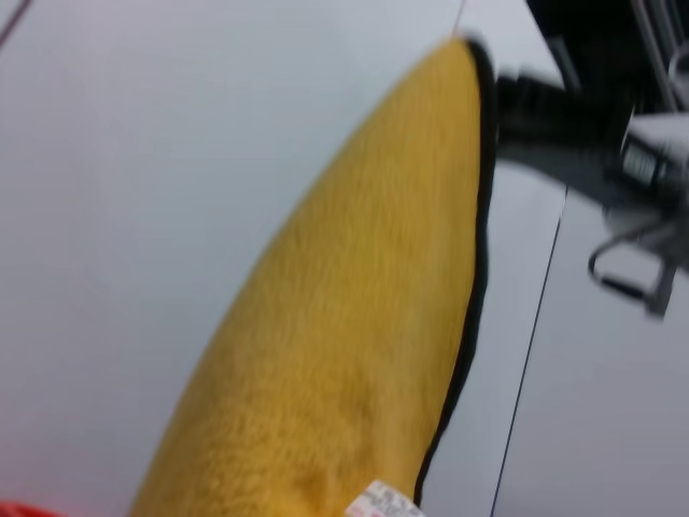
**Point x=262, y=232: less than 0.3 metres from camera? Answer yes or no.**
No.

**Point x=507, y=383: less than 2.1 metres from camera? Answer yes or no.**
Yes.

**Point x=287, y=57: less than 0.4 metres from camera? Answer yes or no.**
No.

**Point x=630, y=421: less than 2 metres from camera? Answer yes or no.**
Yes.

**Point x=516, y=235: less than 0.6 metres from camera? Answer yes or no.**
No.

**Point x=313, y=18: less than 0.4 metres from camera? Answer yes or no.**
No.

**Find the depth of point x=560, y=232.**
1.044 metres.

